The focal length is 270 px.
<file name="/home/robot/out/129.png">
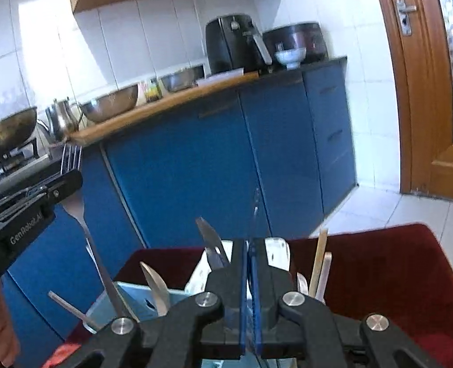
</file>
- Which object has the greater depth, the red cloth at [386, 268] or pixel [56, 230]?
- Pixel [56, 230]
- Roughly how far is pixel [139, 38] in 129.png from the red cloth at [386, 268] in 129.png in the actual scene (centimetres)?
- Approx. 126.2 centimeters
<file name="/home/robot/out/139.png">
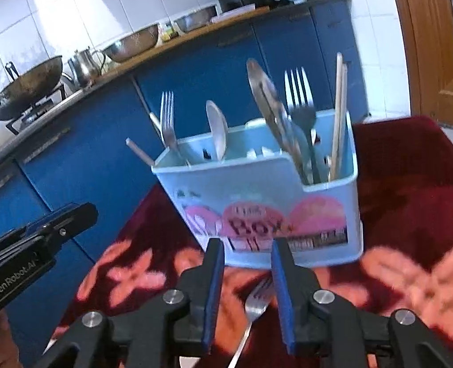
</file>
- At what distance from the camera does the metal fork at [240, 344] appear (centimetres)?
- Approx. 21.6 centimeters
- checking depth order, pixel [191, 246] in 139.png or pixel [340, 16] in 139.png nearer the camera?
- Pixel [191, 246] in 139.png
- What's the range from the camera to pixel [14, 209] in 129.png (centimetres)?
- Approx. 12.8 centimeters
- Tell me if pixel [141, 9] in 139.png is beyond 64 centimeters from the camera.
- Yes
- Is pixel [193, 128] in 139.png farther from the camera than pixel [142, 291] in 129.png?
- Yes
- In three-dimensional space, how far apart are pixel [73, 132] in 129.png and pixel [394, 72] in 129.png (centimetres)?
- Approx. 142.3 centimeters
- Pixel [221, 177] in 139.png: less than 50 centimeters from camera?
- Yes
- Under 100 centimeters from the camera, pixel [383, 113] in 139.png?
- No
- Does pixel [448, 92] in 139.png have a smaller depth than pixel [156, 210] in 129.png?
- No
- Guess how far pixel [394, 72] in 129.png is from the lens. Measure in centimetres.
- Approx. 106.0 centimeters
